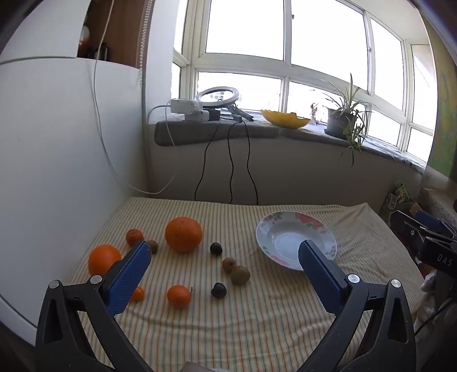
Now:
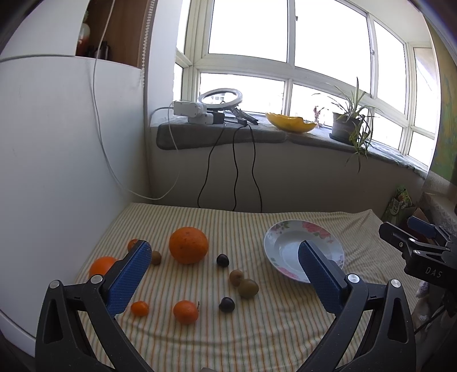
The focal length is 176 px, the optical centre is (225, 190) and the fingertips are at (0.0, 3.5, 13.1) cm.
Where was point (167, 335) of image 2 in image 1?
[161, 320]
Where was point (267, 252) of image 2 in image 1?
[259, 241]
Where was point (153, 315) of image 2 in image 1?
[148, 300]
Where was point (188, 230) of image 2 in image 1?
[183, 219]
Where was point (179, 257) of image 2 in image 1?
[174, 245]
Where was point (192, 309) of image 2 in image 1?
[185, 293]
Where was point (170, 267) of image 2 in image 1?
[166, 255]
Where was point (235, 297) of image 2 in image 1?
[227, 283]
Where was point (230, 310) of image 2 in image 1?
[221, 295]
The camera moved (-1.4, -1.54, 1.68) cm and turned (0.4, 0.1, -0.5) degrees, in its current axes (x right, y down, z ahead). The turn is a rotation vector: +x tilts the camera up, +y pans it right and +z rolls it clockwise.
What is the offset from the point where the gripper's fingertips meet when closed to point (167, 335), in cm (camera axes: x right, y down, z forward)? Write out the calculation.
Same point in image 1: (161, 320)
Lens distortion: too large to triangulate
Depth ≈ 17.1 cm
Right of the camera ≈ -7.9 cm
Down from the camera ≈ 20.1 cm
Offset = (right, down, depth) - fingertips = (-7.9, 20.1, 17.1) - (0.0, 3.5, 13.1) = (-7.9, 16.6, 4.0) cm
Would closing now pinch that exact spot? no
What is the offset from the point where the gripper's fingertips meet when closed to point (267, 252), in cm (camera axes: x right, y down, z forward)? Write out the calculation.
Same point in image 1: (259, 241)
Lens distortion: too large to triangulate
Depth ≈ 29.9 cm
Right of the camera ≈ 7.7 cm
Down from the camera ≈ 11.2 cm
Offset = (right, down, depth) - fingertips = (7.7, 11.2, 29.9) - (0.0, 3.5, 13.1) = (7.7, 7.7, 16.8) cm
Would closing now pinch that exact spot? no
